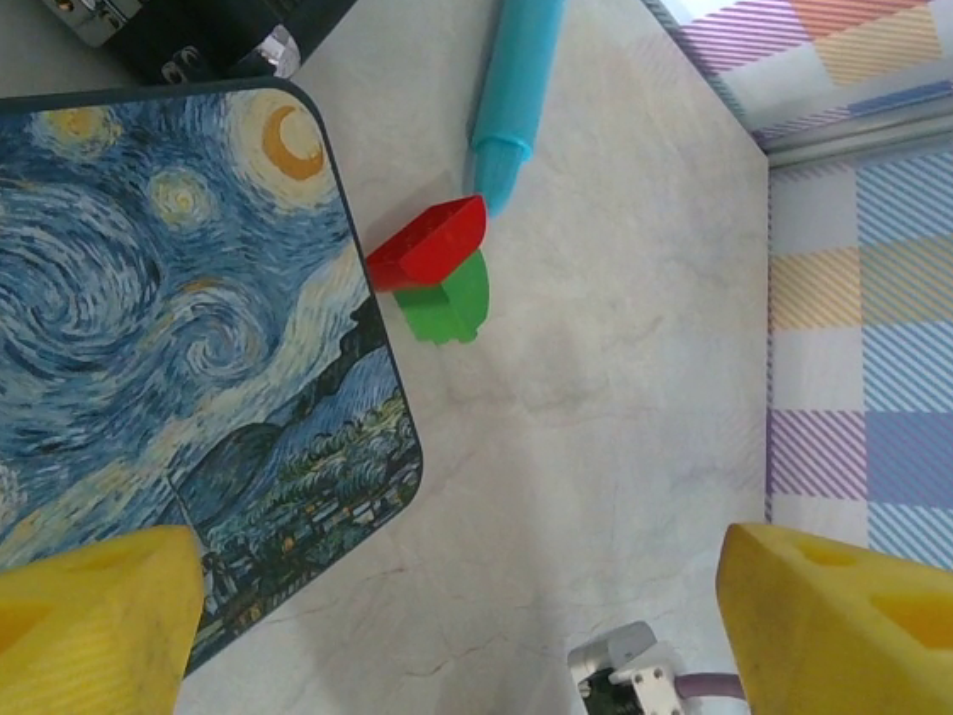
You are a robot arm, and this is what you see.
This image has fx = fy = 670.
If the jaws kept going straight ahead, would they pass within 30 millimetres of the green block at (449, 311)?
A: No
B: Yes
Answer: A
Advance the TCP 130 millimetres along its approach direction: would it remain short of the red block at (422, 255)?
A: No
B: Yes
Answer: B
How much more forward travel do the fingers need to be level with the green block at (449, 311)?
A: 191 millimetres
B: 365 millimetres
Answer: A
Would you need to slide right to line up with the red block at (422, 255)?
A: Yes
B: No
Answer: B
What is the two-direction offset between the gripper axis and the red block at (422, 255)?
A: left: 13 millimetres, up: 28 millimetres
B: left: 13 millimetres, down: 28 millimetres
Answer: B
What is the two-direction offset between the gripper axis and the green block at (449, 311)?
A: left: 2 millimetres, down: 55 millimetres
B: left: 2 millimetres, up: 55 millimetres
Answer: A
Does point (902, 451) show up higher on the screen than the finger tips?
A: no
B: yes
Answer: B
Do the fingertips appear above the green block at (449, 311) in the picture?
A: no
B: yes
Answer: A
